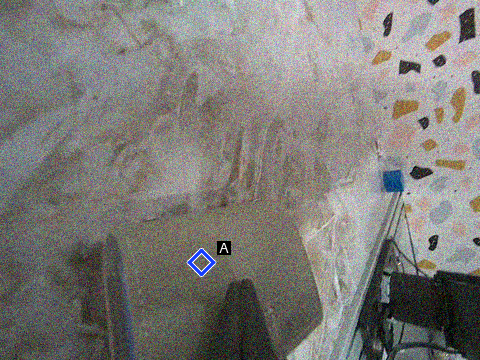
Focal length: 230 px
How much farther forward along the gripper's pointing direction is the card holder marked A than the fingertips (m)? 0.007 m
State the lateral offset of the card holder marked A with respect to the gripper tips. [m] Left by 0.015 m
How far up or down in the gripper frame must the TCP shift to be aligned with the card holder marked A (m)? Up by 0.012 m
